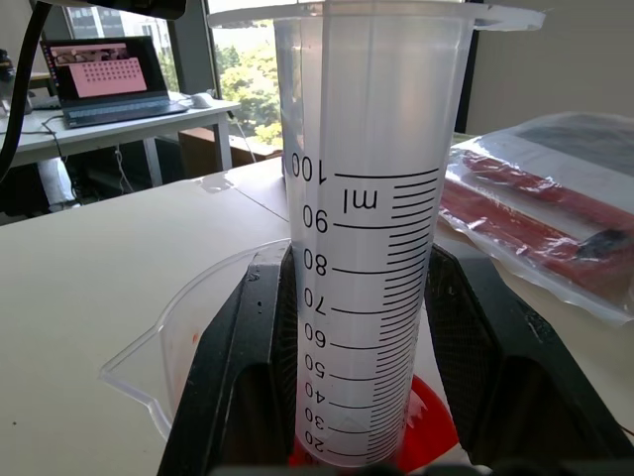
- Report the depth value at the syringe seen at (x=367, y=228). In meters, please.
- 0.073 m
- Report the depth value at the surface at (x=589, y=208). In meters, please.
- 0.292 m
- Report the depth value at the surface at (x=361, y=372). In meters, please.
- 0.089 m
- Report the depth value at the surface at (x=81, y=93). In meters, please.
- 1.156 m
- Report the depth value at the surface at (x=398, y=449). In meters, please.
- 0.105 m
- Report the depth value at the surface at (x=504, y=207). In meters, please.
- 0.326 m
